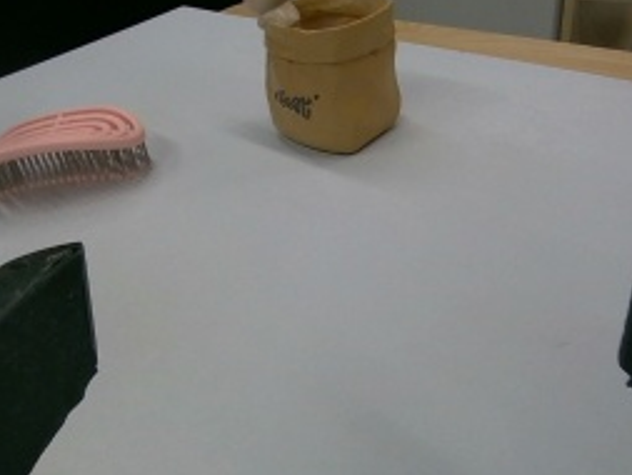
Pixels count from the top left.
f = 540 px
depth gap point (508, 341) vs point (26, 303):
13 cm
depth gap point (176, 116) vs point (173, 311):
17 cm
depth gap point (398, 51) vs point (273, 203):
15 cm
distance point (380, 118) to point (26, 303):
28 cm
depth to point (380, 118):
32 cm
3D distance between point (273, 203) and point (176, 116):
16 cm
